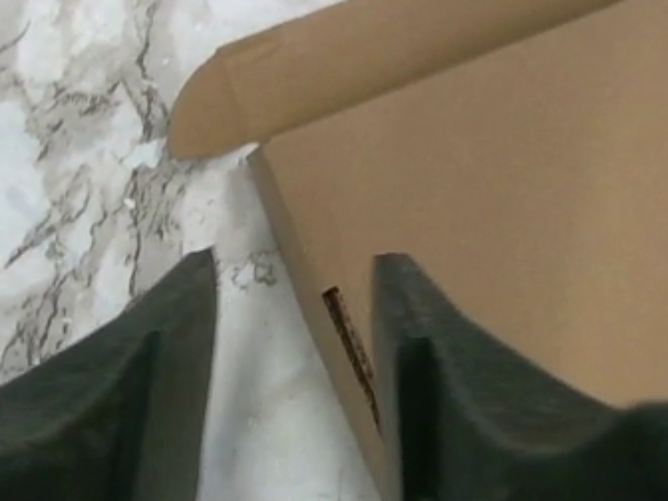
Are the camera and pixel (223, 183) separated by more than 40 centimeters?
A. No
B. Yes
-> A
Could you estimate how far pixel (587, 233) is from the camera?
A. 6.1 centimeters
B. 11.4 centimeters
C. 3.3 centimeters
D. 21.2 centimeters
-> D
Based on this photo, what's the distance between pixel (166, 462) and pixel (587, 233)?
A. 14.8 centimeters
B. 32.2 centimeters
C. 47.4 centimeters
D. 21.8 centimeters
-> A
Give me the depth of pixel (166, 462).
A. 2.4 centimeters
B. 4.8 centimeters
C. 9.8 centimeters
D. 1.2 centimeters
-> C
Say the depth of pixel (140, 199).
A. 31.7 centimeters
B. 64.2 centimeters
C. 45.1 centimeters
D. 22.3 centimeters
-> D
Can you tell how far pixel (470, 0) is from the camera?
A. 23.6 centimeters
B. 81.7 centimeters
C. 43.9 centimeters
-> A
